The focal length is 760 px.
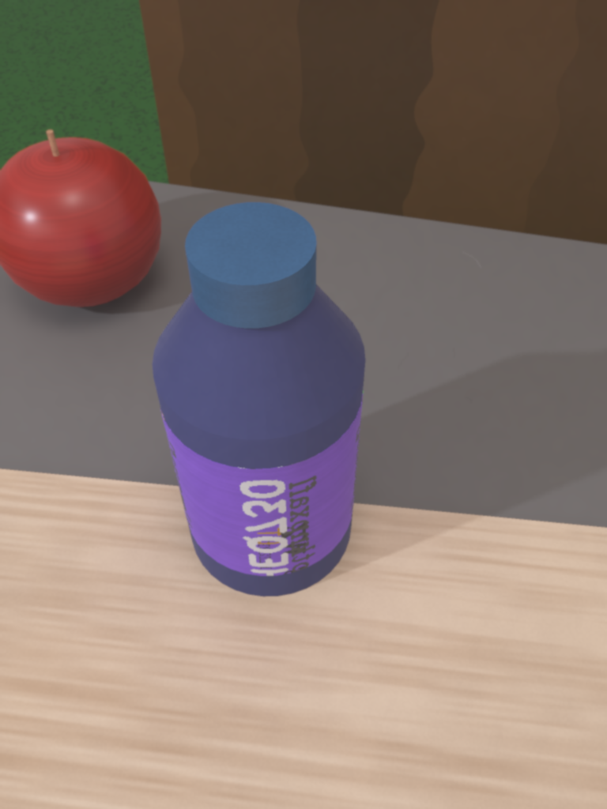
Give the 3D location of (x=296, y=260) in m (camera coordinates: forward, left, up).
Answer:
(0.169, 0.002, 0.032)

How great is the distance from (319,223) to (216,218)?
21.1 centimetres

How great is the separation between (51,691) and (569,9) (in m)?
0.494

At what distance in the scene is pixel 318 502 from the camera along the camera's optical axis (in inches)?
8.47

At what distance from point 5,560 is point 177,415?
111 millimetres

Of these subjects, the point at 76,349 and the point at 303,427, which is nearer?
the point at 303,427

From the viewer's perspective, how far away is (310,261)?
17.0 centimetres

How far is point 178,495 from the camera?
0.276 meters

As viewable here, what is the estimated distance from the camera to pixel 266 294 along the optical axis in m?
0.167

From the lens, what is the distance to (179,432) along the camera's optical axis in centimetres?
19.6

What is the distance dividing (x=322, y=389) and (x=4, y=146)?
70.83 inches

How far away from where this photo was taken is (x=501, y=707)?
0.227m

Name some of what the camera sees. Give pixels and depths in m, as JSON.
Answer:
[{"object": "bottle", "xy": [262, 402], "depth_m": 0.182}]

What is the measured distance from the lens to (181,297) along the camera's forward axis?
34.8cm

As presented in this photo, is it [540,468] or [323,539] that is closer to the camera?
[323,539]

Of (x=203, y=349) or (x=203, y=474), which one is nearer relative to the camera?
(x=203, y=349)

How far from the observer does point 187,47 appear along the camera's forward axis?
56.8 centimetres

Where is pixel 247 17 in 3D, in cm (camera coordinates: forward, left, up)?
(54.1, 4.0, 27.5)
